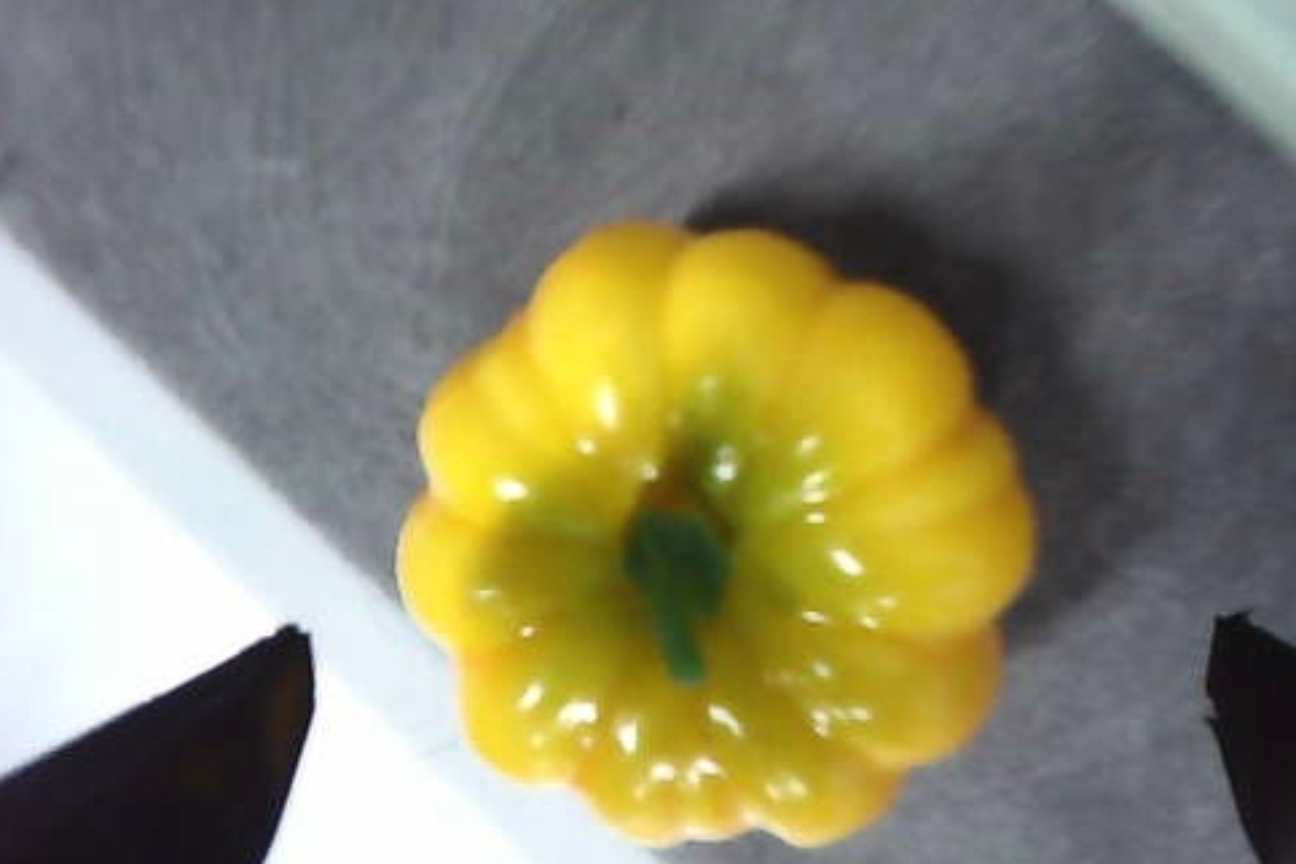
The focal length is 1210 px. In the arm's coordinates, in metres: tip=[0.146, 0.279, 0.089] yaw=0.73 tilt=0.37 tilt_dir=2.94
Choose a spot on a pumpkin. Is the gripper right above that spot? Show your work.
Pumpkin: pixel (715, 529)
Spot straight below the gripper: (804, 610)
Offset right in the image ≈ -0.010 m
Offset up in the image ≈ 0.009 m
Image right, in the arm's axes = (cos(yaw), sin(yaw)) = (cos(0.73), sin(0.73)) = (0.745, 0.667)
Image up, in the arm's axes = (-sin(yaw), cos(yaw)) = (-0.667, 0.745)
Move = offset right × image right + offset up × image up = -0.010 × (0.745, 0.667) + 0.009 × (-0.667, 0.745) = (-0.013, 0.000) m
Target = tip + move = (0.146, 0.279) + (-0.013, 0.000) = (0.133, 0.279) m
Length of the move = √((-0.013)² + 0.000²) = 0.013 m
Lined up (within 0.02 m)? 0.013 < 0.02, so yes
